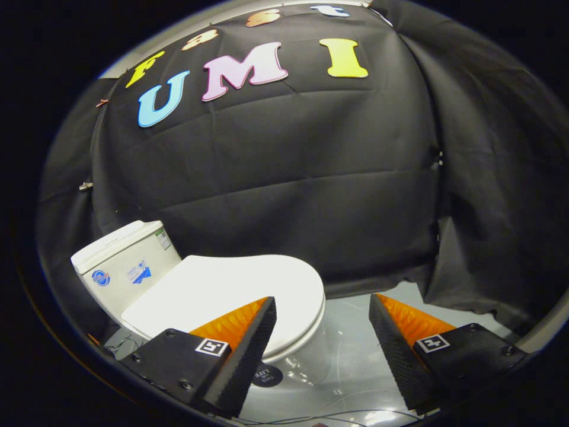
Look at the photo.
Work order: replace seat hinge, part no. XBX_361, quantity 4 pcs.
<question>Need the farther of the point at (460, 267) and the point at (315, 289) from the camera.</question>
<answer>point at (460, 267)</answer>
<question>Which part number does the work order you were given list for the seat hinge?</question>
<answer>XBX_361</answer>
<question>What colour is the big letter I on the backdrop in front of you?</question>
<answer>The letter I is yellow.</answer>
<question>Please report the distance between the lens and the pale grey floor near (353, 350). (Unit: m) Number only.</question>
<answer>0.405</answer>
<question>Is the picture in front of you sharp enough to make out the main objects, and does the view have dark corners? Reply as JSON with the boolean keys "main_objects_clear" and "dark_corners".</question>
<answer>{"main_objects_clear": true, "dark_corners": true}</answer>
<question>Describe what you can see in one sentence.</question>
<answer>A fisheye view shows a white toilet with its lid closed in front of a black cloth backdrop with colourful letters on it, with two gripper fingers reaching in from the bottom.</answer>
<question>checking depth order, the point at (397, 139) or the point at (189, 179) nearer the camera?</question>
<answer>point at (397, 139)</answer>
